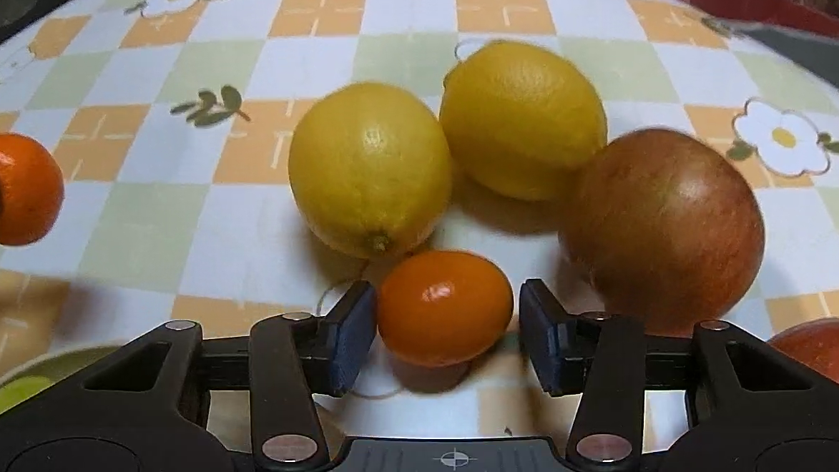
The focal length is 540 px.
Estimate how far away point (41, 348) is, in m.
0.160
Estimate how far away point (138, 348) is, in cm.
7.9
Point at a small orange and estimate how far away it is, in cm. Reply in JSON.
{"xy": [443, 304], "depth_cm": 13.4}
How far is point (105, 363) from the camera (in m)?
0.071
